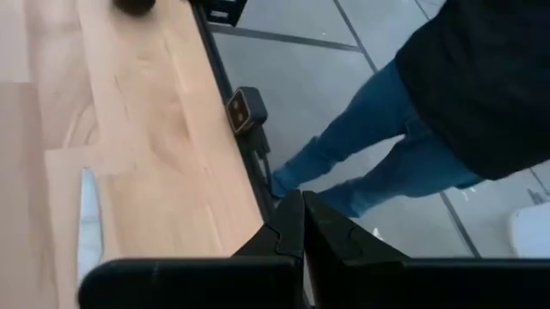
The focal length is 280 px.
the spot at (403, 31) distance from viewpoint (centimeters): 293.1
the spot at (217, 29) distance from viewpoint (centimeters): 162.8
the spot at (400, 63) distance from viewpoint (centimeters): 68.5
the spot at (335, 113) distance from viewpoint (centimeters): 177.6
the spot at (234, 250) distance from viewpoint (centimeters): 29.6
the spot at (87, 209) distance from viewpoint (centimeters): 25.1
